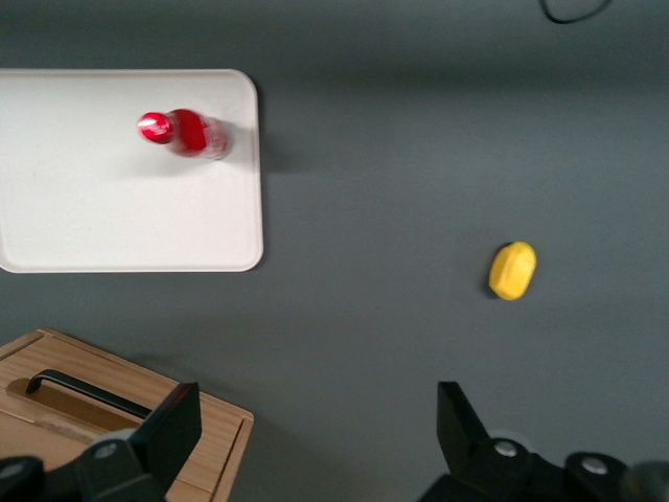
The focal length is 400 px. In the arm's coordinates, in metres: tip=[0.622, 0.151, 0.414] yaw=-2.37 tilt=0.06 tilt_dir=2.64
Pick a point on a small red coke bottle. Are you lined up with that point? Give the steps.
Small red coke bottle: at (191, 135)
Going straight down, the gripper lands at: (328, 235)
Error right in the image: about -0.131 m
Error up in the image: about 0.125 m
Image right, in the arm's axes = (cos(yaw), sin(yaw)) = (cos(-2.37), sin(-2.37)) = (-0.717, -0.697)
Image up, in the arm's axes = (-sin(yaw), cos(yaw)) = (0.697, -0.717)
Move = error right * image right + error up * image up = -0.131 * (-0.717, -0.697) + 0.125 * (0.697, -0.717) = (0.181, 0.002) m
Target = tip + move = (0.622, 0.151) + (0.181, 0.002) = (0.803, 0.153) m
Distance to move = sqrt(0.181^2 + 0.002^2) = 0.181 m
Lined up (within 0.02 m)? 0.181 >= 0.02, so no
